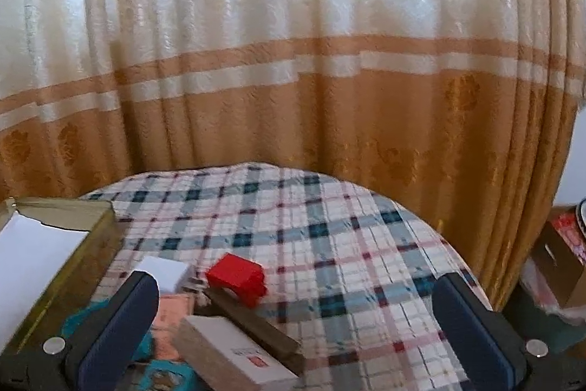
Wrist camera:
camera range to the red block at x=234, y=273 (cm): 26.0
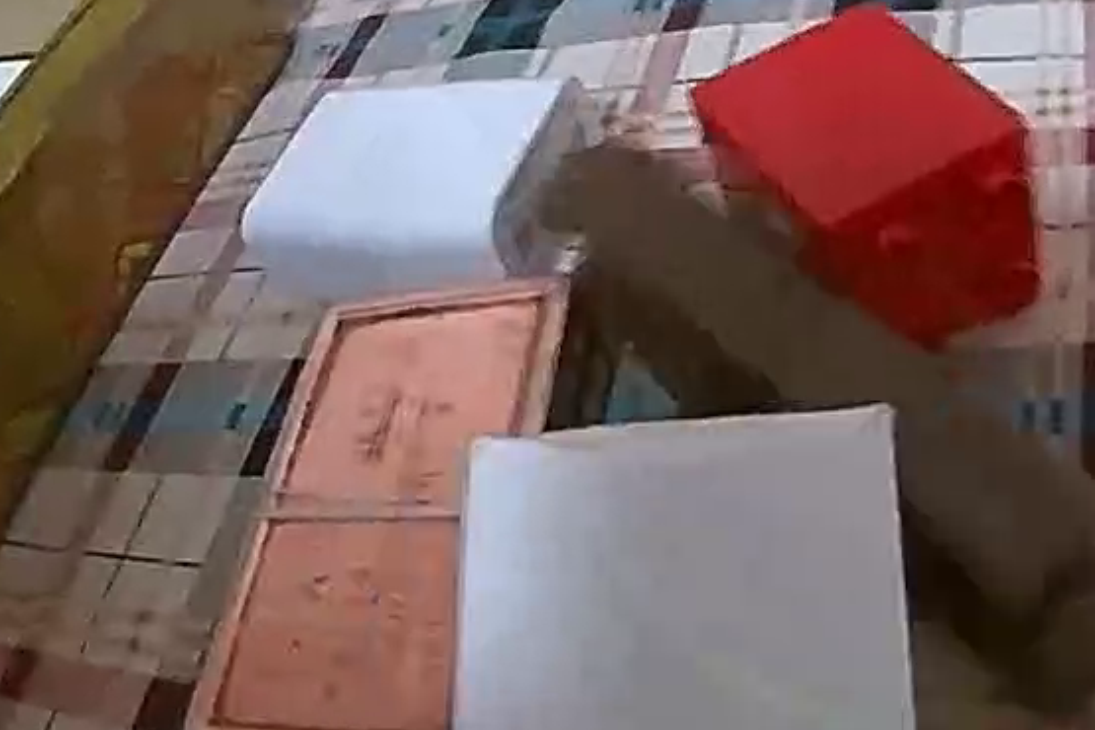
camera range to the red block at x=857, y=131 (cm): 14.8
